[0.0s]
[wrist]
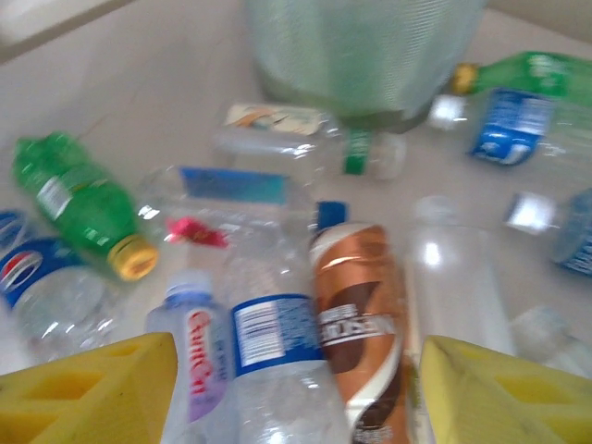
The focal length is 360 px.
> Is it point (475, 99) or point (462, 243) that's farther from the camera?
point (475, 99)
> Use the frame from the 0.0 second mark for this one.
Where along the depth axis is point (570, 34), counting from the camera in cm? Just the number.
47.1
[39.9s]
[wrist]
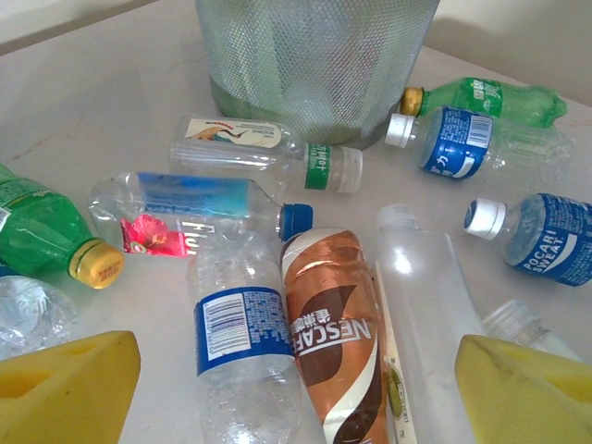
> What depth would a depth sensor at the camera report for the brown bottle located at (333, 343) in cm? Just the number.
19.9
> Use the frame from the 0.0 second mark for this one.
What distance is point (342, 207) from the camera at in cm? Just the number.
27.9
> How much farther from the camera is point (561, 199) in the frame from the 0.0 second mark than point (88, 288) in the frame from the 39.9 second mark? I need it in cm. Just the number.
5.0
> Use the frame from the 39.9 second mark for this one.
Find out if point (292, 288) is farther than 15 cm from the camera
yes
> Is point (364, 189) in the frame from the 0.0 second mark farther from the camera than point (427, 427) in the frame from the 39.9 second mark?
yes
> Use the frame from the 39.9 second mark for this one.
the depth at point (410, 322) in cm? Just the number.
21.3
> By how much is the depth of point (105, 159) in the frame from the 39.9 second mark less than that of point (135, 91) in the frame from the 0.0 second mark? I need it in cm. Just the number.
6.7
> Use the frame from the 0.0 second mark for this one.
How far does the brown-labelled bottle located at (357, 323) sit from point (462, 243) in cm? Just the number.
9.2
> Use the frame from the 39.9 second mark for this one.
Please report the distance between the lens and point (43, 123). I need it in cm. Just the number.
38.7
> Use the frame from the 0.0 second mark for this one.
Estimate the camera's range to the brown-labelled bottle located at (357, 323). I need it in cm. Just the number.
21.3
